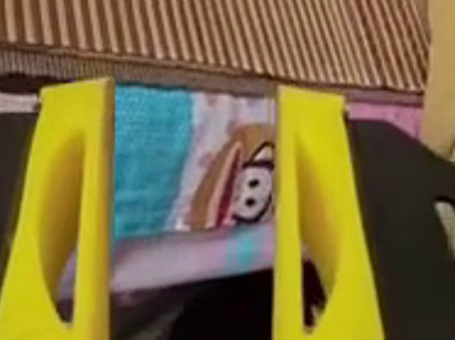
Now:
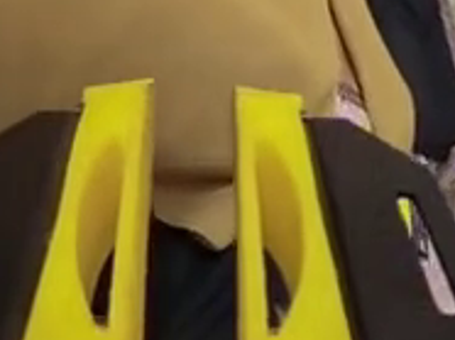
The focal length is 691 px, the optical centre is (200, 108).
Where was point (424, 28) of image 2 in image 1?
out of view
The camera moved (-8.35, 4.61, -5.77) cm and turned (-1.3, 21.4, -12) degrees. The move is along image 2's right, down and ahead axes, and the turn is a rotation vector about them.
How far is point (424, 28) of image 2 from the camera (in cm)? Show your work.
Same point in image 1: out of view, so can't triangulate
Depth by eye ~ 101.5 cm
